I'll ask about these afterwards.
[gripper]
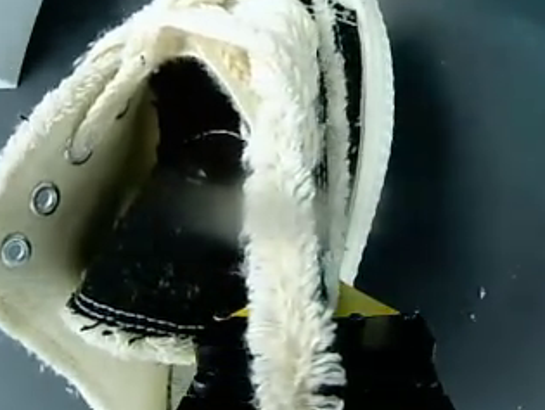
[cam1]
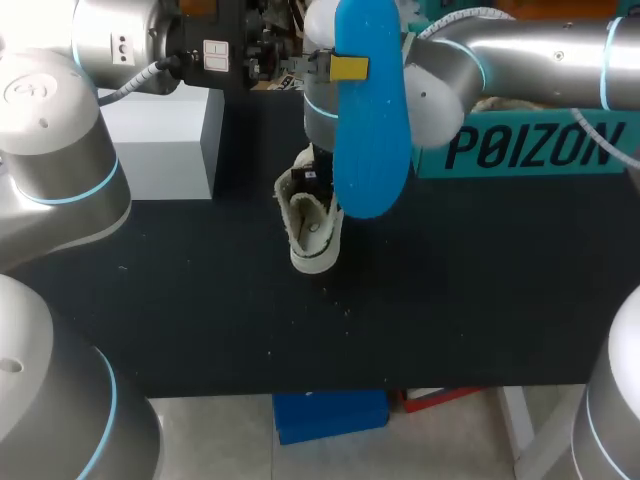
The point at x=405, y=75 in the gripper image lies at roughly 0.179 m from the camera.
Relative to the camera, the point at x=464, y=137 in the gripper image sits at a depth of 0.175 m.
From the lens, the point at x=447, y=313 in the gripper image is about 0.176 m away.
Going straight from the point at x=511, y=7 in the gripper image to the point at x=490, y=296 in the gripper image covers 0.179 m.
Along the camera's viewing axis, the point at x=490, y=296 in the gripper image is 0.173 m out.
